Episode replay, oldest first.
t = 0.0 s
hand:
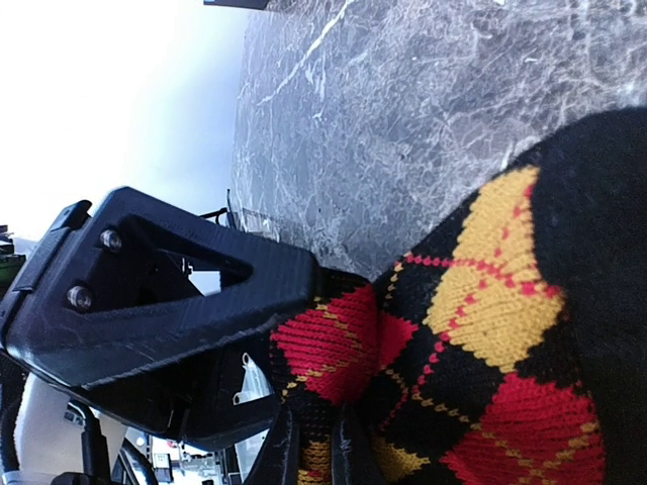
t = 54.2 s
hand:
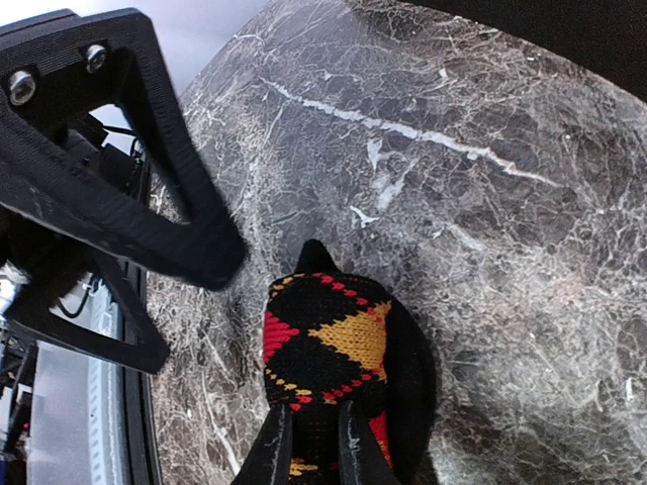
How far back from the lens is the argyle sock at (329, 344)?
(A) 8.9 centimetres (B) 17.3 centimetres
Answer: (A)
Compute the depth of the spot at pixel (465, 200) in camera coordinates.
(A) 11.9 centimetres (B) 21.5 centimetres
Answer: (A)
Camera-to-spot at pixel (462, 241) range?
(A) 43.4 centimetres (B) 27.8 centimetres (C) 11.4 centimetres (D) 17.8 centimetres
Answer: (C)
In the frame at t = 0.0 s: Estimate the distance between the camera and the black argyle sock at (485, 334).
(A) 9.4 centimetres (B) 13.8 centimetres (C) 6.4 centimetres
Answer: (C)
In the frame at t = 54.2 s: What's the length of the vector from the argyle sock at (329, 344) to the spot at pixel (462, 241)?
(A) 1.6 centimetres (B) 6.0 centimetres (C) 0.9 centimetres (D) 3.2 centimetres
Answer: (B)
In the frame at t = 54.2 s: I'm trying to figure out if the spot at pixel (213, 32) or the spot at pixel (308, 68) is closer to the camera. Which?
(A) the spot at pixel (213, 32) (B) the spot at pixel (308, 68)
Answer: (B)
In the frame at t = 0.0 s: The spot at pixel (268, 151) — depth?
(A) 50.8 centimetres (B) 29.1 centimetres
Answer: (B)
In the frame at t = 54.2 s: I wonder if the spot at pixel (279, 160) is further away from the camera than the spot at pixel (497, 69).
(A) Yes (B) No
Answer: (A)
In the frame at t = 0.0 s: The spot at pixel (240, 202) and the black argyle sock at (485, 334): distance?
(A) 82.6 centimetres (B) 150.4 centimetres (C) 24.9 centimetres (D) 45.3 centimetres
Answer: (D)
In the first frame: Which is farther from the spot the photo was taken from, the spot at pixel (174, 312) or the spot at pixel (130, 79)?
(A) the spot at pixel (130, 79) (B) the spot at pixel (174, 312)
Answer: (A)
